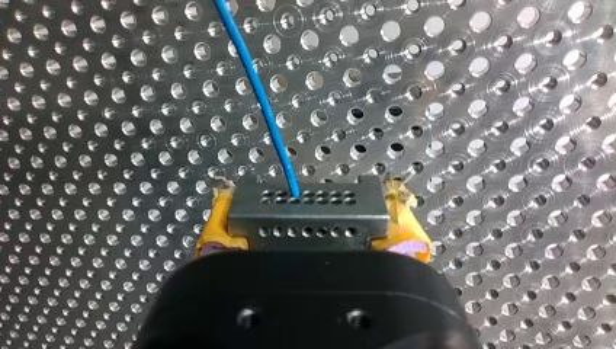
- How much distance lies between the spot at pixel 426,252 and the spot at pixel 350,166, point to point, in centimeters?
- About 12.7 cm.
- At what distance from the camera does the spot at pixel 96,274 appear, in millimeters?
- Approximately 332 mm.
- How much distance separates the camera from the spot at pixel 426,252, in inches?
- 4.7 in or so.
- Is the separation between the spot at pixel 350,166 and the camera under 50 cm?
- Yes
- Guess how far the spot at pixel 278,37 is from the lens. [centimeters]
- It's roughly 22.4 cm from the lens.
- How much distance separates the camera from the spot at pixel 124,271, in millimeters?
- 323 mm.
